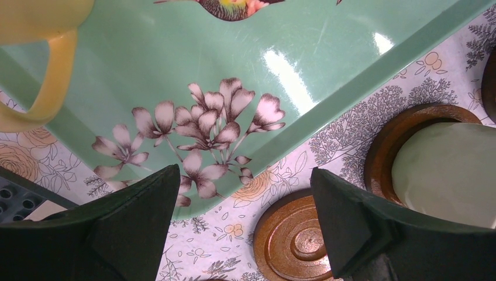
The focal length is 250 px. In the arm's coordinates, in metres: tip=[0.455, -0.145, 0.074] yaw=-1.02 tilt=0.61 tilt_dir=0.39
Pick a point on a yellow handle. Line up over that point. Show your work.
Yellow handle: at (16, 121)
Spot straight below the gripper: (238, 147)
Offset right in the image ≈ -0.093 m
Offset up in the image ≈ 0.041 m
Image right, in the arm's axes = (cos(yaw), sin(yaw)) = (cos(-1.02), sin(-1.02)) = (0.523, -0.852)
Image up, in the arm's axes = (-sin(yaw), cos(yaw)) = (0.852, 0.523)
Move = offset right × image right + offset up × image up = -0.093 × (0.523, -0.852) + 0.041 × (0.852, 0.523) = (-0.014, 0.101) m
Goal = tip + move = (0.455, -0.145) + (-0.014, 0.101) = (0.441, -0.044) m
Distance to move = √((-0.014)² + 0.101²) = 0.102 m
Lined up to begin with (within 0.02 m)? 0.102 ≥ 0.02, so no
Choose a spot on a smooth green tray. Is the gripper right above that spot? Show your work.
Smooth green tray: at (314, 52)
Spot straight below the gripper: (238, 147)
Offset right in the image ≈ 0.057 m
Offset up in the image ≈ 0.073 m
Image right, in the arm's axes = (cos(yaw), sin(yaw)) = (cos(-1.02), sin(-1.02)) = (0.523, -0.852)
Image up, in the arm's axes = (-sin(yaw), cos(yaw)) = (0.852, 0.523)
Move = offset right × image right + offset up × image up = 0.057 × (0.523, -0.852) + 0.073 × (0.852, 0.523) = (0.092, -0.010) m
Goal = tip + move = (0.455, -0.145) + (0.092, -0.010) = (0.547, -0.155) m
Distance to move = √(0.092² + (-0.010)²) = 0.093 m
Lined up (within 0.02 m)? 0.093 ≥ 0.02, so no
